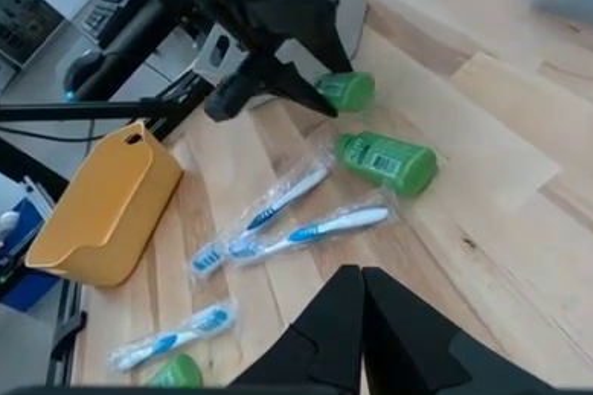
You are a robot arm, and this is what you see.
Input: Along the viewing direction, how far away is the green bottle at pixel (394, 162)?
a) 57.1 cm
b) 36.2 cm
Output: b)
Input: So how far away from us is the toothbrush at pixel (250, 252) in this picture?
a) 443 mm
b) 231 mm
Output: a)
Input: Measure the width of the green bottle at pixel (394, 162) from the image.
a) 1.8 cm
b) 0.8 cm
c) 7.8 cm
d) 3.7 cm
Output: d)
